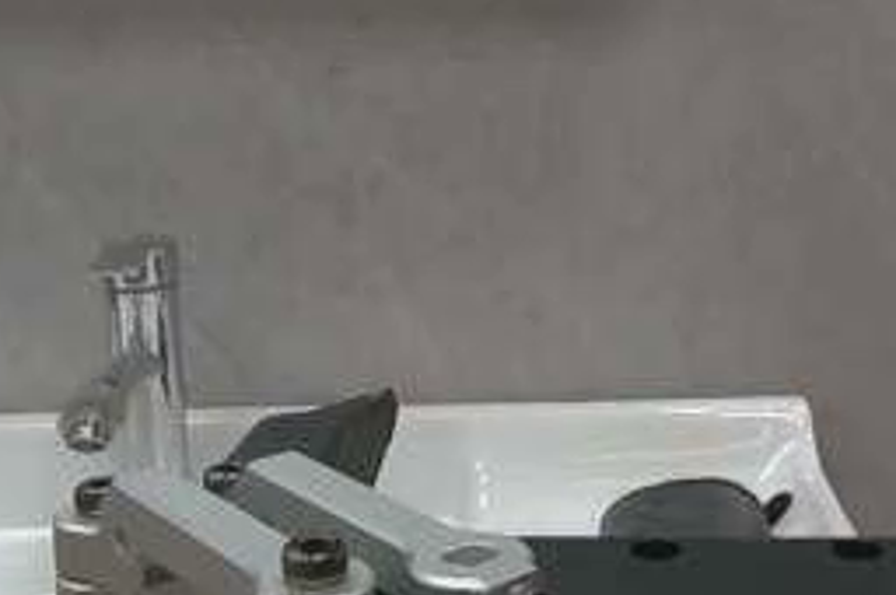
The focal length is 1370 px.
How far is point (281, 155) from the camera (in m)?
0.87
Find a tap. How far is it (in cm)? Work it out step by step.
Pixel: (148, 365)
Edges: (124, 243), (124, 432)
Apparent span = 432 - 243 = 189 px
Real span ≈ 11.2 cm
Depth = focal length × real span / apparent span = 1370 × 11.2 / 189 = 81.2 cm
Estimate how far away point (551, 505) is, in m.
0.83
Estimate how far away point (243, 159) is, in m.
0.86
